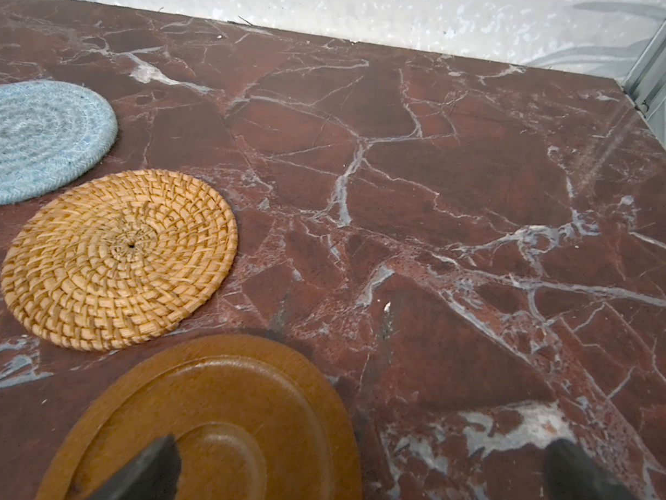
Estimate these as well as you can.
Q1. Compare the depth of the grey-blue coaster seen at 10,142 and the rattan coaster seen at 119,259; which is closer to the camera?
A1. rattan coaster

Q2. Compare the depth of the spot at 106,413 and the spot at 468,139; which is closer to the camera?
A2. spot at 106,413

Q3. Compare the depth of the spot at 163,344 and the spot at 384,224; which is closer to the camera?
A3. spot at 163,344

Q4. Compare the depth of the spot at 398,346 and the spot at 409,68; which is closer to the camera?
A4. spot at 398,346

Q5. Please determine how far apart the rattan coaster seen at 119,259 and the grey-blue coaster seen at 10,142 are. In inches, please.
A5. 4.6

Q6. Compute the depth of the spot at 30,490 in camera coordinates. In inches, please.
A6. 5.6

